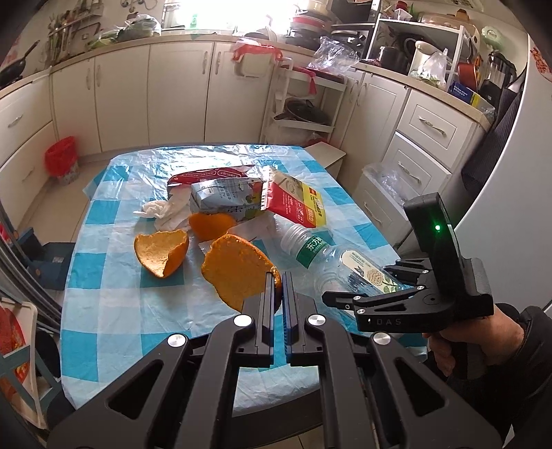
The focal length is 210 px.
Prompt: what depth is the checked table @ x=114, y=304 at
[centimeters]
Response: Around 17.7 centimeters

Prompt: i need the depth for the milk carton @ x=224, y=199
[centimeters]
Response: Around 26.7 centimeters

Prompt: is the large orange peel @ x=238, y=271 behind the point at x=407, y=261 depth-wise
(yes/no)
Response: No

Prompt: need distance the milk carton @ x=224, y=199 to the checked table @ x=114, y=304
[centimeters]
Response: Around 19.2 centimeters

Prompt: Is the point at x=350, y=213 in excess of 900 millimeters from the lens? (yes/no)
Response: No

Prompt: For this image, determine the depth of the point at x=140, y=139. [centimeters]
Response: Around 108.3 centimeters

